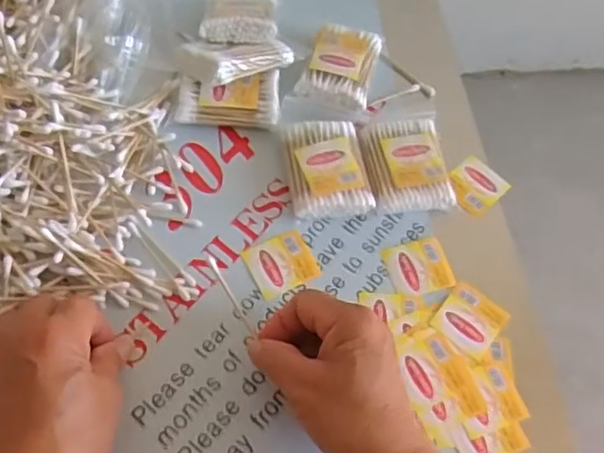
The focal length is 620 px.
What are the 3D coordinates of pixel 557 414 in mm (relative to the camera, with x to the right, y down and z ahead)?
(157, 116, 385)

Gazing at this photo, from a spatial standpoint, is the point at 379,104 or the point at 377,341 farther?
the point at 379,104

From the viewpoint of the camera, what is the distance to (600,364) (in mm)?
892

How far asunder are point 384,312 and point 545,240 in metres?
0.697

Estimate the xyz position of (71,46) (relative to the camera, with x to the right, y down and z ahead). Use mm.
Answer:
(-171, -134, 464)

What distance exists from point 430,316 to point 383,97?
0.187 meters

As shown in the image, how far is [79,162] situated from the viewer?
1.382 ft

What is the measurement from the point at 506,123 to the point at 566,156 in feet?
0.401

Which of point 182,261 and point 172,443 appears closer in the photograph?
point 172,443

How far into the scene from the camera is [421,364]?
1.301 ft

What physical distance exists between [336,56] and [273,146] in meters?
0.092

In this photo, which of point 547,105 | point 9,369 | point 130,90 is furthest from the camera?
point 547,105

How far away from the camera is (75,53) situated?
46.2cm

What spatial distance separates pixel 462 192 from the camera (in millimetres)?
466

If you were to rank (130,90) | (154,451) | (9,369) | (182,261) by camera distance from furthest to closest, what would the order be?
(130,90), (182,261), (154,451), (9,369)

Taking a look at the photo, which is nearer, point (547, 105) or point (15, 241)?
point (15, 241)

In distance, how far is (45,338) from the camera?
311mm

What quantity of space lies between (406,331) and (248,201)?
0.468 feet

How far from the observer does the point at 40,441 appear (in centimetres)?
29.1

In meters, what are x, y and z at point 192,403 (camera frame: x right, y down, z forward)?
(-0.066, 0.107, 0.377)

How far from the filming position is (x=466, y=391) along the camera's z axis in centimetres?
39.1

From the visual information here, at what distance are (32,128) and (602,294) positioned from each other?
0.859 meters

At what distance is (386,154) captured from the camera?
1.504 ft
